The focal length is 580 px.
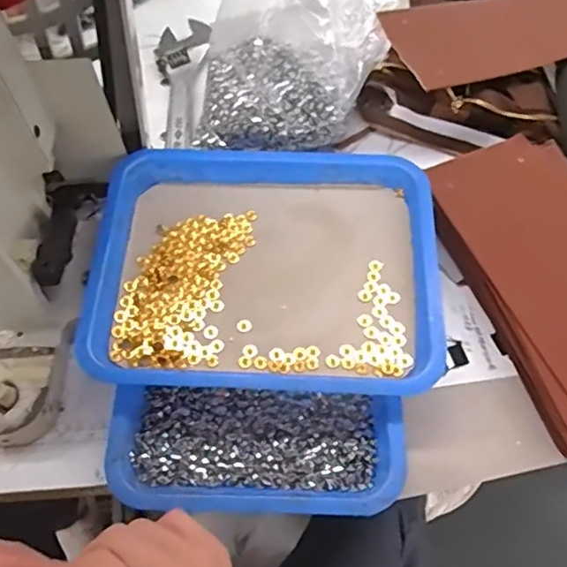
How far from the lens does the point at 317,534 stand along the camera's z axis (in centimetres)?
59.9

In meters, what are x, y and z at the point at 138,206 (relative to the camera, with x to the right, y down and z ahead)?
(-0.131, -0.070, 0.515)

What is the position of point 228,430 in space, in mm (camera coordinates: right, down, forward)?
(-44, 116, 461)

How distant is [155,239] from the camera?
0.506 metres

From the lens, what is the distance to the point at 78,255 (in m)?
0.522

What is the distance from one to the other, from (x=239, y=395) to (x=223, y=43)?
0.350 m

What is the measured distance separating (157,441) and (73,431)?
7.3 centimetres

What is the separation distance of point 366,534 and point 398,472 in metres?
0.193

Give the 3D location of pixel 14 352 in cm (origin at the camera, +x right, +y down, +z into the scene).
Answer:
(-21.9, 5.6, 46.5)

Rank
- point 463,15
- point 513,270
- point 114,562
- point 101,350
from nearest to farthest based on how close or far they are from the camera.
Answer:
point 114,562, point 101,350, point 513,270, point 463,15

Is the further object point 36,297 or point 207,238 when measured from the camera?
point 207,238

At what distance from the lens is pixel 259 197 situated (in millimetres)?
528

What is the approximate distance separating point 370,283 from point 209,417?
0.566ft

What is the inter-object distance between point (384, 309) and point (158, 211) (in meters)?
0.216

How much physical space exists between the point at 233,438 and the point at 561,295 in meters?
0.287

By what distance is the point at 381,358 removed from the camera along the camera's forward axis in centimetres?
46.1

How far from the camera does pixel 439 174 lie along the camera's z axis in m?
0.523

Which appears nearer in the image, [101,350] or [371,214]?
[101,350]

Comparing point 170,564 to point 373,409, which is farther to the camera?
point 373,409

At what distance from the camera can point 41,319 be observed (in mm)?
475

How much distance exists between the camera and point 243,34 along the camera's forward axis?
57.8 centimetres

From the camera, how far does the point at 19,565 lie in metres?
0.315

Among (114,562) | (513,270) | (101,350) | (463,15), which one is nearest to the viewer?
(114,562)
